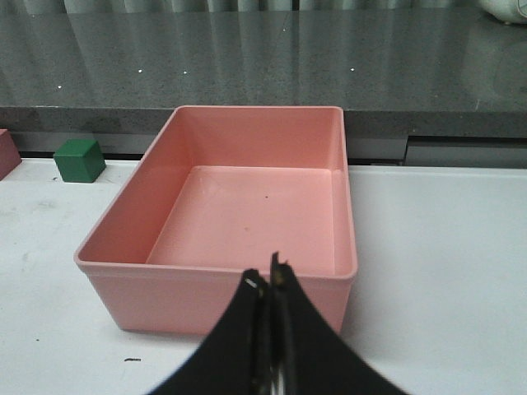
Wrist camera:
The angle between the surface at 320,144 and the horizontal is 89°.
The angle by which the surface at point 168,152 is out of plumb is 3°.
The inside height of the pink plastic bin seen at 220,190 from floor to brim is 0.101 metres.
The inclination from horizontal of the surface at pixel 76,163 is 88°.
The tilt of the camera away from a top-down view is 52°.
